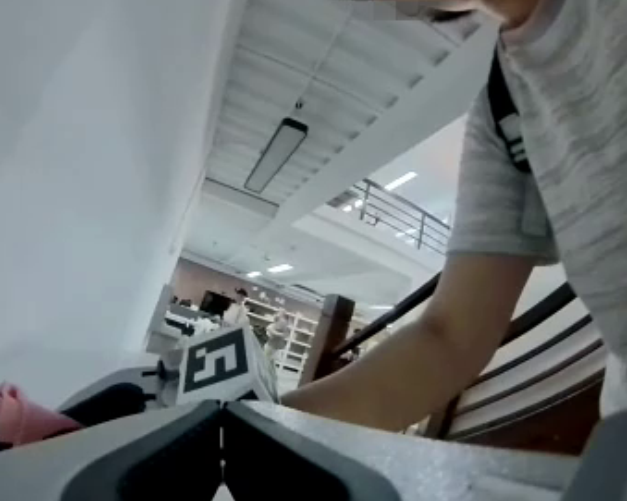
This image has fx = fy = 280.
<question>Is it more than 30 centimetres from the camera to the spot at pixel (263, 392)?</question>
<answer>nope</answer>
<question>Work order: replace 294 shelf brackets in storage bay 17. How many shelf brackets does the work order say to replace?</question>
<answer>The work order says to replace 294 shelf brackets.</answer>
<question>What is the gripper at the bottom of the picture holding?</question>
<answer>Nothing that can be seen</answer>
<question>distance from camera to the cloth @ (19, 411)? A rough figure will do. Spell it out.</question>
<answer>eleven centimetres</answer>
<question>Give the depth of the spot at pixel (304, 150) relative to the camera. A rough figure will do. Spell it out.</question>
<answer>two hundred seventy-five centimetres</answer>
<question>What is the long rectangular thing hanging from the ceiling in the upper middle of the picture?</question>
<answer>A ceiling light</answer>
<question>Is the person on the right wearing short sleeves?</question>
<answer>Yes, they are.</answer>
